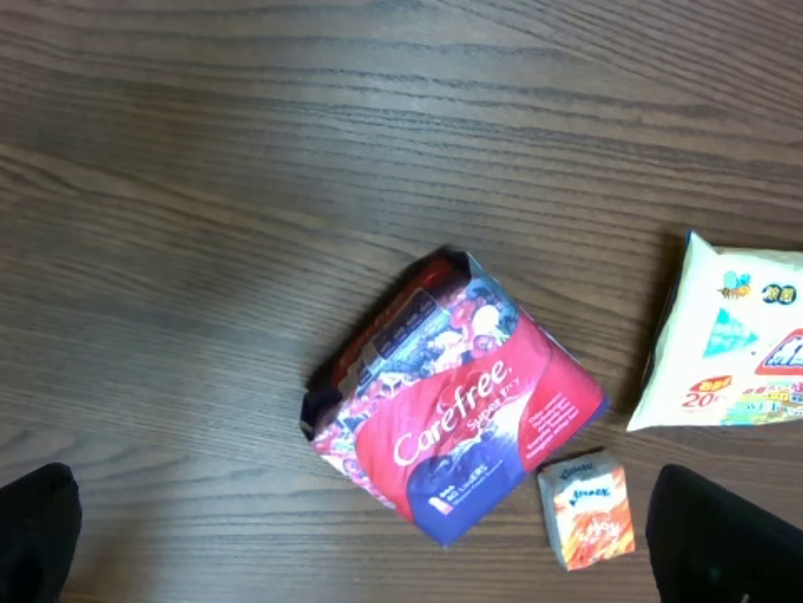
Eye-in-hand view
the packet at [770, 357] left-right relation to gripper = right
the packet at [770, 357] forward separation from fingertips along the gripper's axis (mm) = 207
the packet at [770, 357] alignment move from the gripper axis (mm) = right 252 and down 100
